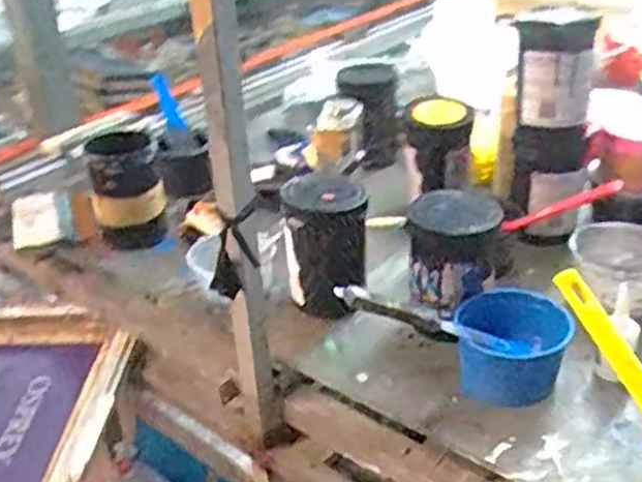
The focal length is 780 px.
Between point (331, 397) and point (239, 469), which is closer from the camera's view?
point (331, 397)

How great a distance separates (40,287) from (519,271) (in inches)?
31.90

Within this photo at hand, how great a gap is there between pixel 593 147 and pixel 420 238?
0.340m

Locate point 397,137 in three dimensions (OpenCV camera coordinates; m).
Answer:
(0.134, -0.182, 1.372)

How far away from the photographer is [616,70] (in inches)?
67.16

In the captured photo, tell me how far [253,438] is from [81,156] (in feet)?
2.209

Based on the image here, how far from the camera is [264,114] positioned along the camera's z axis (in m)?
1.698

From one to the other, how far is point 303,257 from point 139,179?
1.196 feet

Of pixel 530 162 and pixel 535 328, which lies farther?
pixel 530 162

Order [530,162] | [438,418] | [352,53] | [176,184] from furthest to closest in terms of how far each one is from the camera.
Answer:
[352,53] → [176,184] → [530,162] → [438,418]

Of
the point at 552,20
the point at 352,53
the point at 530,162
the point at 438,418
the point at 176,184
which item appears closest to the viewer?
the point at 438,418

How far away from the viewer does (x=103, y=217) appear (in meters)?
1.251

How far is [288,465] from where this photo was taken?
0.983 meters

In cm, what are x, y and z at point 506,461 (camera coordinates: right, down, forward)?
(18.9, 22.5, 79.2)

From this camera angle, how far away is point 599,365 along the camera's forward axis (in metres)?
0.904

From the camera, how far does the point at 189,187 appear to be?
129.2 centimetres

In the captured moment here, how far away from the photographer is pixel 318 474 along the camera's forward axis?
0.953 m

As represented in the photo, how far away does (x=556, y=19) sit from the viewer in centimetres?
101.1

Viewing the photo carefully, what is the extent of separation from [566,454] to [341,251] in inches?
14.34

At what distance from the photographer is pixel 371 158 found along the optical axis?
1.345 m

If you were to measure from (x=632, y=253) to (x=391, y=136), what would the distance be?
48.1cm

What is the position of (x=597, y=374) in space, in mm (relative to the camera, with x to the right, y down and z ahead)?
(318, 154, 897)

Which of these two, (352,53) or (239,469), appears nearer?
(239,469)
